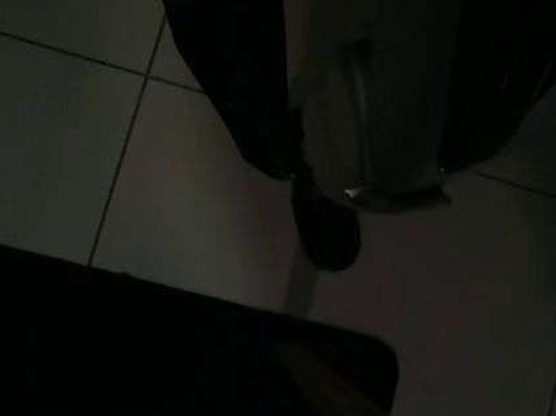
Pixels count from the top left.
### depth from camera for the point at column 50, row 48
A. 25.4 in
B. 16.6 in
A. 25.4 in

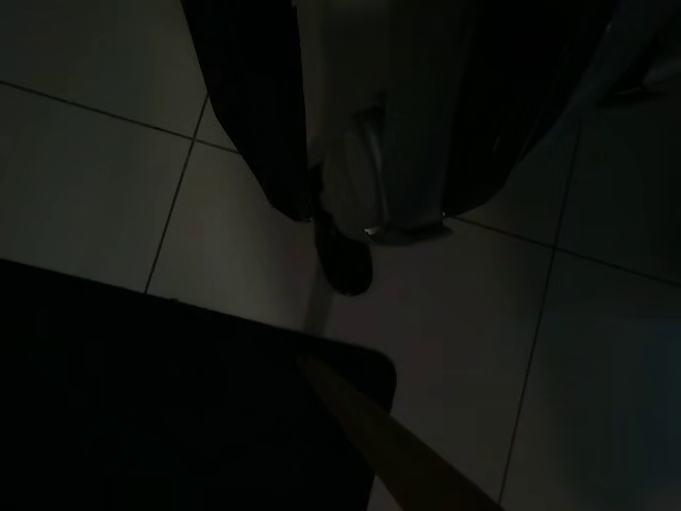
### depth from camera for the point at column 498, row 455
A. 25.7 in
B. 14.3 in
A. 25.7 in

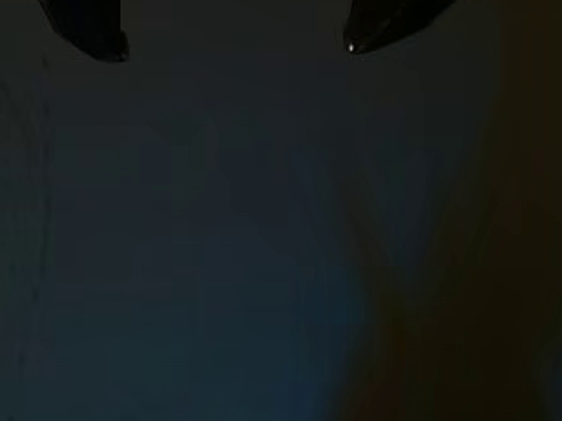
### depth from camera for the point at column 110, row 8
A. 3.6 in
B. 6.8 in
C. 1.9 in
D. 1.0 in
A. 3.6 in

